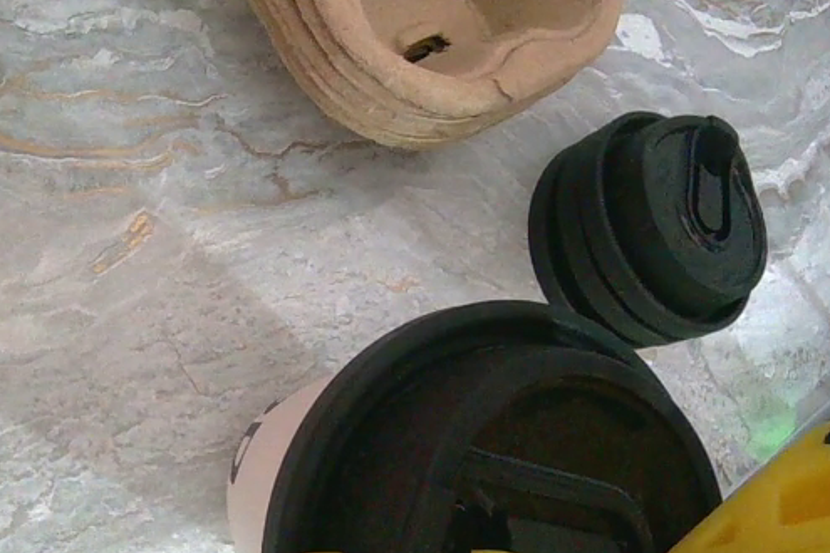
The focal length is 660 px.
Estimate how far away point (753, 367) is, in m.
0.308
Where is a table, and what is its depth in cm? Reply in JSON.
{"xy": [54, 273], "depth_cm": 18.5}
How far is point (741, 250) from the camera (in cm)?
24.1
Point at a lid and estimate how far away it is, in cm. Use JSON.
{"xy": [523, 441], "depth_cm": 10.5}
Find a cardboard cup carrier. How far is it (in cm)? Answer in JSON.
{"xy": [423, 22], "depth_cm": 21.0}
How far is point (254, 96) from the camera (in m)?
0.214
